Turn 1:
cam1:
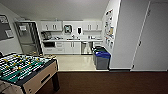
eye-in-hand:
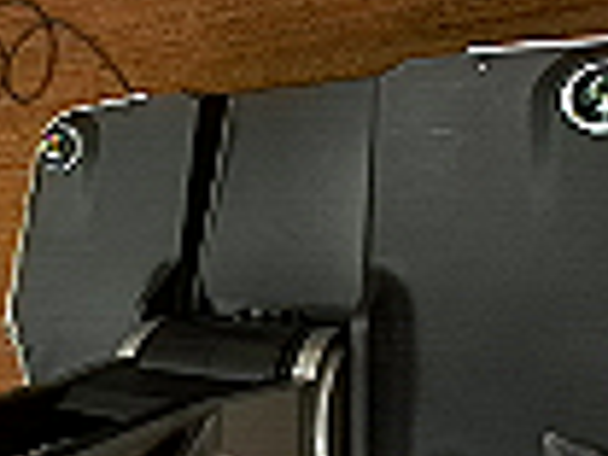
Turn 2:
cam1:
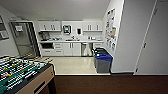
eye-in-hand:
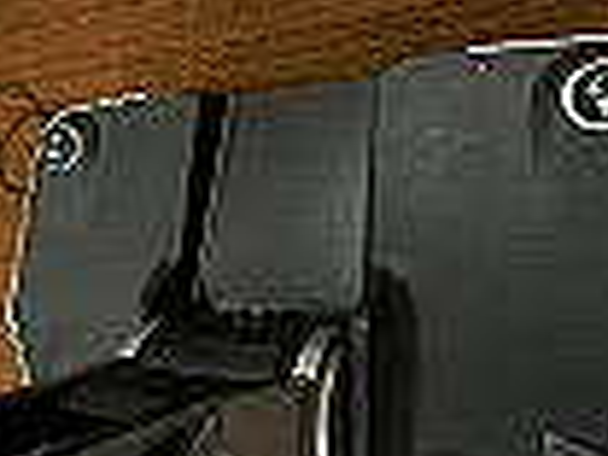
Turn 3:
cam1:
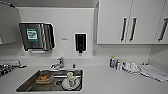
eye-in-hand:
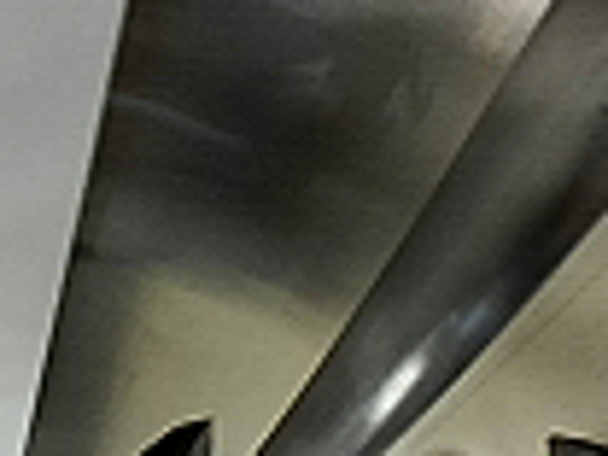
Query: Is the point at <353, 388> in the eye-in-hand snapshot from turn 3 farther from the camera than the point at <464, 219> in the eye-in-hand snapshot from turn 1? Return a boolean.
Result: False
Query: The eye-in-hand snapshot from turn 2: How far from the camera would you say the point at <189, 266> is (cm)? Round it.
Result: Roughly 53 cm.
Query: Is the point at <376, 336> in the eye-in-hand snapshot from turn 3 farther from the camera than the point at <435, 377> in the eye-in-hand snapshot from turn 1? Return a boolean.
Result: False
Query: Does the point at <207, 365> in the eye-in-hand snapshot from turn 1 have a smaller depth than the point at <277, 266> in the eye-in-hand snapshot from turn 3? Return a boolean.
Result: False
